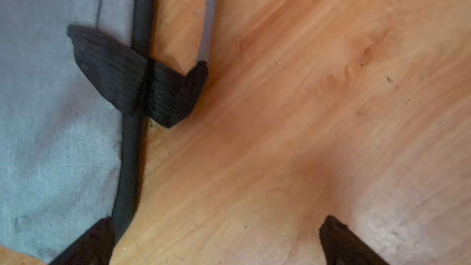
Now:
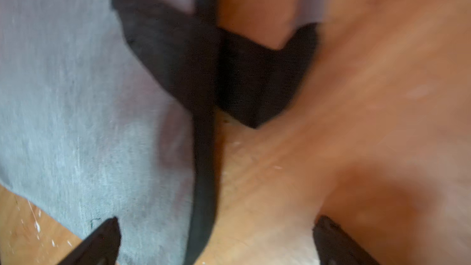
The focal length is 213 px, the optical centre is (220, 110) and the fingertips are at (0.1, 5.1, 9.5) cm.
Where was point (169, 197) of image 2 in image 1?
[98, 184]
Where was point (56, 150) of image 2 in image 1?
out of view
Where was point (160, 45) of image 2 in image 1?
[106, 66]
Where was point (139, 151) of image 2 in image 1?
[75, 146]
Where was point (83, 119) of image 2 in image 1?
[24, 121]
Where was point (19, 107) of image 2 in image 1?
out of view
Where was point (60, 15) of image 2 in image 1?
[17, 34]
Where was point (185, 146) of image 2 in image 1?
[116, 141]
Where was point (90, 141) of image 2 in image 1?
[29, 141]
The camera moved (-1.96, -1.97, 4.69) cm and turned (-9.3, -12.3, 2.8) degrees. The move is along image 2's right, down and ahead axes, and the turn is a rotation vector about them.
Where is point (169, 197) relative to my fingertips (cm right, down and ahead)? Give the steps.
In image 1: (98, 184)
Lens distortion: small
Without the rotation = (98, 184) rotated by (9.3, 12.3, -2.8) degrees = (159, 146)
Shift in y = 146 − 197 = -51 px
Pixels from centre = 146 − 110 = 36 px
Depth = (focal length × move down − pixels from centre × move ahead) / shift = (213 × (-1.97) − 36 × 4.69) / (-51) = (-419.61 − 168.84) / (-51) = -588.45 / (-51) = 11.5 cm
Right of the camera ≈ -2.8 cm
Down from the camera ≈ 4.3 cm
From the fingertips = (right, down, depth) − fingertips = (-2.8, 4.3, 11.5) − (0.1, 5.1, 9.5) = (-2.9, -0.8, 2.0) cm
Between the fingers? no
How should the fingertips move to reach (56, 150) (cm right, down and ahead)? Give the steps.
In image 1: out of view, so can't triangulate
Estimated depth ≈ 15.2 cm
Right of the camera ≈ -11.7 cm
Down from the camera ≈ 2.7 cm
From the fingertips = (right, down, depth) − fingertips = (-11.7, 2.7, 15.2) − (0.1, 5.1, 9.5) = (-11.8, -2.4, 5.7) cm
Between the fingers? no
